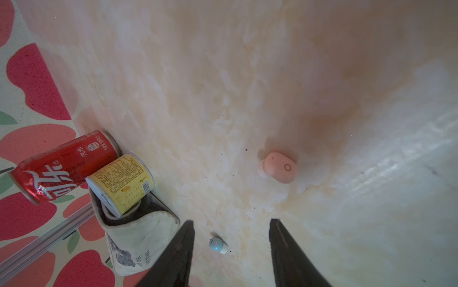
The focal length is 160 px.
fingers to the yellow can how far 211 millimetres.
Must the end effector translate rightward to align with the pink earbud? Answer yes or no. Yes.
Is the gripper going to be short of the pink earbud even after moving 58 millimetres in the direction it points? Answer yes or no. No.
In the gripper frame, how far must I translate up or down so I'm aligned with the pink earbud? 23 millimetres up.
